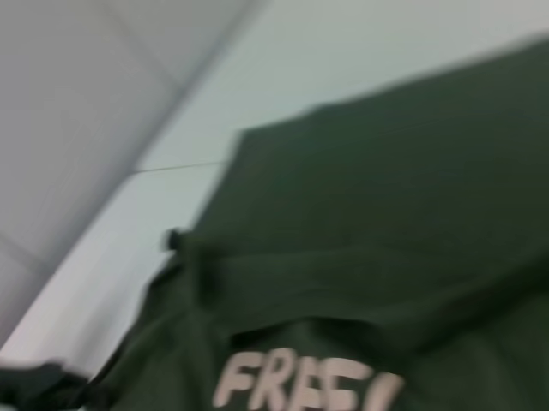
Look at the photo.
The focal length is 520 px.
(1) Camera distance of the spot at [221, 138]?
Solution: Close to 78.1 centimetres.
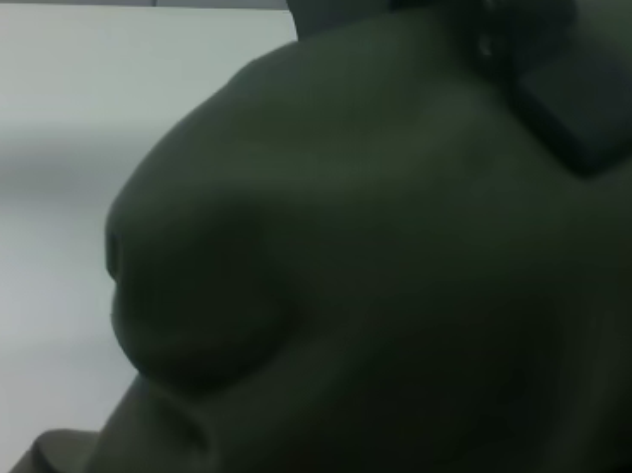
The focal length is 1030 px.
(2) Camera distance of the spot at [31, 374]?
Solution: Close to 36.2 centimetres.
